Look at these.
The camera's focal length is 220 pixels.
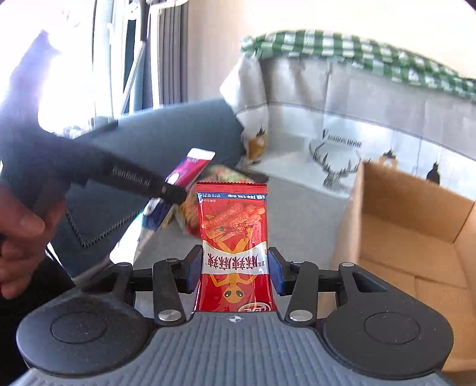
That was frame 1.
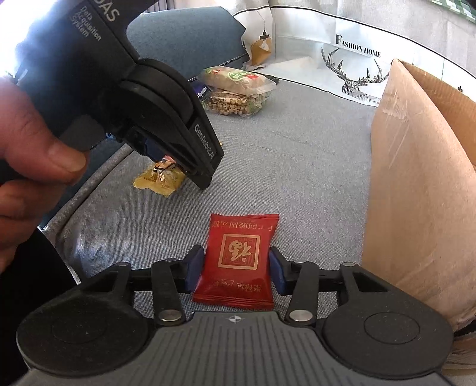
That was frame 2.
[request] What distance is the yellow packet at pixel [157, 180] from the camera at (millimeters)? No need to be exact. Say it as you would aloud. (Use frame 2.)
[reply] One hundred eighty-three millimetres.
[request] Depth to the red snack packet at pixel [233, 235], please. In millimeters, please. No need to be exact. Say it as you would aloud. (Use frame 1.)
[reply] One hundred forty-six millimetres.
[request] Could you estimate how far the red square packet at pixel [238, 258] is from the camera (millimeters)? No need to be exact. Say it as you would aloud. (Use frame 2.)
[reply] One hundred twenty-four millimetres.
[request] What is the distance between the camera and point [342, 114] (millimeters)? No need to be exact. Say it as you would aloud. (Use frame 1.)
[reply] Five hundred sixty-two millimetres.
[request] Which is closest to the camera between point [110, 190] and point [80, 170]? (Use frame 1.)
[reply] Point [80, 170].
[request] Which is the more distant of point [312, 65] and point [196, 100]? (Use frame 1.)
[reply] Point [196, 100].
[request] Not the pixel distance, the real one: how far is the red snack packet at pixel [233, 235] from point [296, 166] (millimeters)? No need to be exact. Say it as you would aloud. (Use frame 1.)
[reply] Four hundred eighty-nine millimetres.
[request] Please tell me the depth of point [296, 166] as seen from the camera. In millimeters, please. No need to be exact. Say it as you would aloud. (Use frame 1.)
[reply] Five hundred ninety-two millimetres.
